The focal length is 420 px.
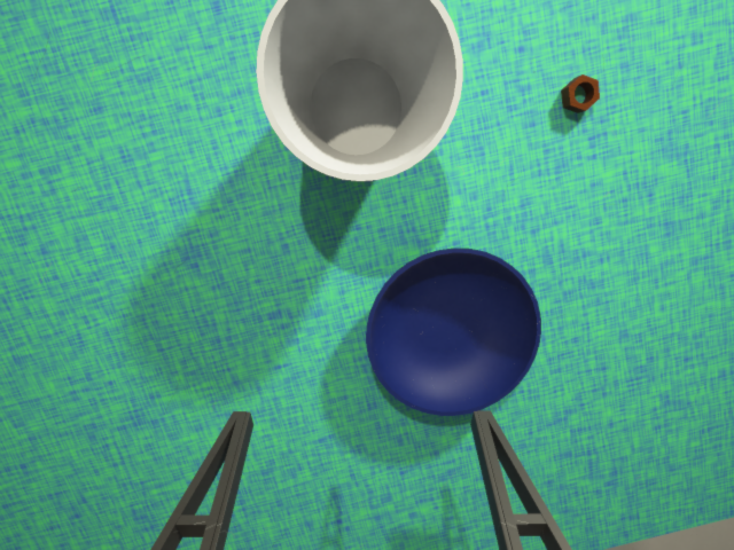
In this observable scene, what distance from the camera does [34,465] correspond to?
1.028 ft

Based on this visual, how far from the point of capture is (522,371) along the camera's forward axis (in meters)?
0.284

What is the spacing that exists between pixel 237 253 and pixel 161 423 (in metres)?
0.142

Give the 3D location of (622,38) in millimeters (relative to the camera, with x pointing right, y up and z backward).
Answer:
(164, 152, -270)

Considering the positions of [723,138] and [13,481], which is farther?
[13,481]

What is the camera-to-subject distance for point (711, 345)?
0.321 metres

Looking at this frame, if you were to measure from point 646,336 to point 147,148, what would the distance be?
0.376 m

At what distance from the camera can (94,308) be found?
29.0 centimetres

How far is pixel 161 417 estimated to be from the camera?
310mm

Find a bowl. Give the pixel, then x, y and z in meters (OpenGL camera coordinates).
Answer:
(453, 331), at (0.062, -0.041, -0.303)

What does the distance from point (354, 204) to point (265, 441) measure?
190 millimetres

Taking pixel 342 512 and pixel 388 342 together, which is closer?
pixel 388 342

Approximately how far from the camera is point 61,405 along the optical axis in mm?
304

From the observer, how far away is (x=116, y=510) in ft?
1.066

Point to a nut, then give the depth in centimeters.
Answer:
(588, 89), 27.2 centimeters

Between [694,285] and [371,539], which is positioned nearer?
[694,285]

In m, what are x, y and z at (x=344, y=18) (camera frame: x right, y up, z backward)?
(-0.011, 0.131, -0.216)

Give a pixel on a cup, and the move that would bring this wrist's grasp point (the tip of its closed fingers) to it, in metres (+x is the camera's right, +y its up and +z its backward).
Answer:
(359, 81), offset (-0.003, 0.163, -0.141)

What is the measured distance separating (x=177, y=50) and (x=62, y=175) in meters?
0.109

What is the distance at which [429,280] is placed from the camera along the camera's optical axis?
293mm
